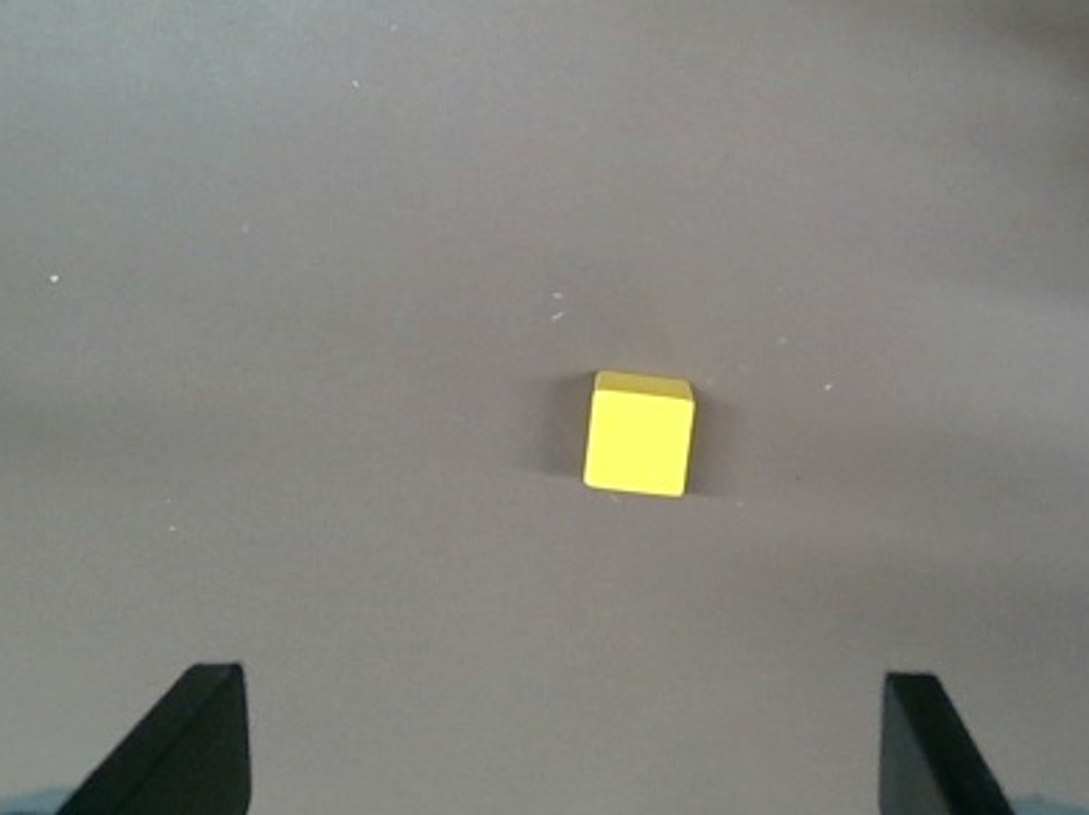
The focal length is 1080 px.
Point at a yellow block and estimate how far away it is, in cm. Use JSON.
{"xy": [643, 414], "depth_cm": 52.7}
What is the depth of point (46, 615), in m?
0.591
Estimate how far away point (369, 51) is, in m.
0.548
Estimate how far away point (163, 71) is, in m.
0.549
